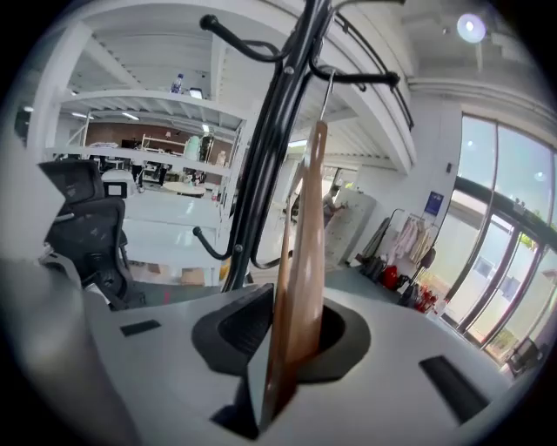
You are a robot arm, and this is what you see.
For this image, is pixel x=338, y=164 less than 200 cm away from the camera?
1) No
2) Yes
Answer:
1
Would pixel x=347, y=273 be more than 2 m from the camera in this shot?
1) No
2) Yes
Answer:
2
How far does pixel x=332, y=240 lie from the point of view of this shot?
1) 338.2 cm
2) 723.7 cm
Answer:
1
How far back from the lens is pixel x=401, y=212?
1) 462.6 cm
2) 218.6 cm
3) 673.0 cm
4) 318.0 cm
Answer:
2
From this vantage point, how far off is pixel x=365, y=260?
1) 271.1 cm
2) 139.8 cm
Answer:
1
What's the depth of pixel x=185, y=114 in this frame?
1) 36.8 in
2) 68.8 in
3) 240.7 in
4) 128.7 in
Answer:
1
